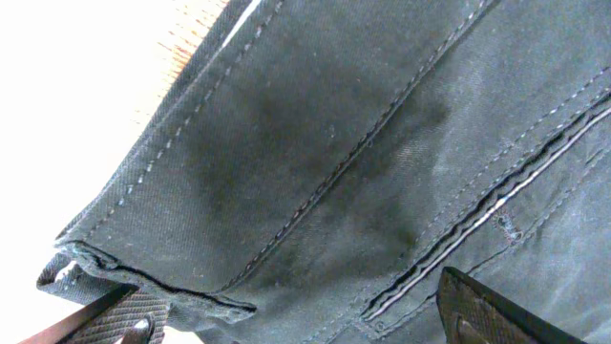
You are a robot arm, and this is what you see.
sensor-to-spot at pixel (471, 106) distance: 87 mm
camera-to-spot at pixel (572, 220) distance: 125 mm
the spot at pixel (425, 93) depth estimate: 81 mm
the spot at pixel (172, 32) camera range: 65 mm
the spot at pixel (48, 150) observed depth: 70 mm
the spot at pixel (126, 213) z-depth: 73 mm
the spot at pixel (332, 197) depth value: 90 mm
